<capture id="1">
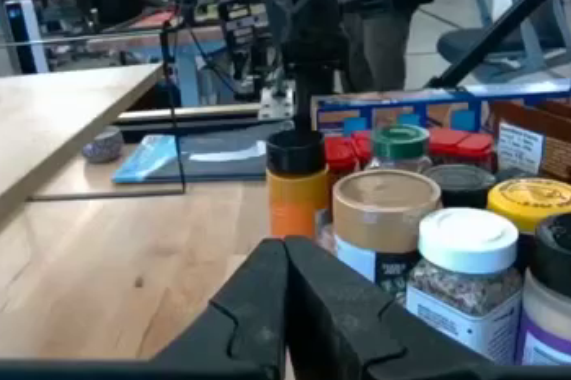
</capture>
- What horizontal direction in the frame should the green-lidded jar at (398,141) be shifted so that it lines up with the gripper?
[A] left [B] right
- [A] left
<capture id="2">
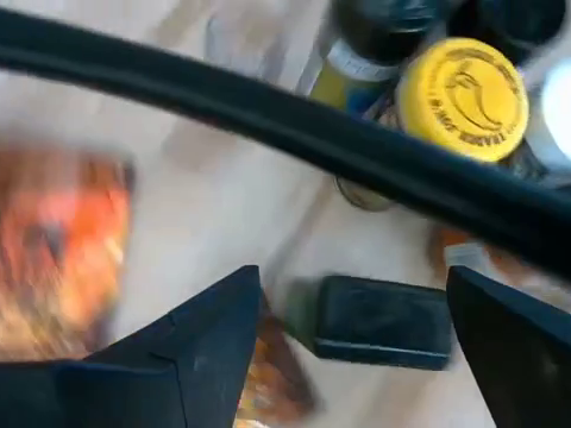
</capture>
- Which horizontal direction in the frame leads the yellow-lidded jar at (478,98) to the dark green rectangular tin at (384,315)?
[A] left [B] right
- [A] left
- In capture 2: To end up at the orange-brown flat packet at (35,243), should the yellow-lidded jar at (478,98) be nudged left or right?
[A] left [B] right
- [A] left
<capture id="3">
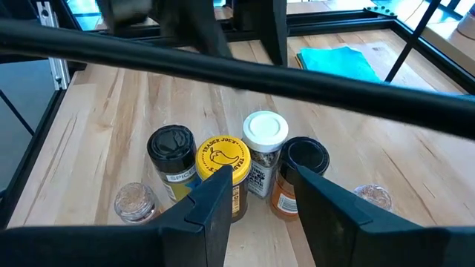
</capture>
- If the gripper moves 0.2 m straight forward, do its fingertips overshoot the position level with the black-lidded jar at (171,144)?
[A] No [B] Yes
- [B] Yes
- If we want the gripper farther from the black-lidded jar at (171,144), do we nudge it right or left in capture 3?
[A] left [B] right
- [B] right
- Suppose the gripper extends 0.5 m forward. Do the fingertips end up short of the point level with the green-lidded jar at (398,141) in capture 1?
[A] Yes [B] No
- [B] No
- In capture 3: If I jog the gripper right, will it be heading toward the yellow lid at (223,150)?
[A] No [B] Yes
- [A] No
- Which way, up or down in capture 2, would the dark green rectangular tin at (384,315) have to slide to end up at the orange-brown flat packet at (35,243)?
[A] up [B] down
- [A] up
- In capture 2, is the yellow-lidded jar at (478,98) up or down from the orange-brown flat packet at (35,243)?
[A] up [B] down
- [A] up
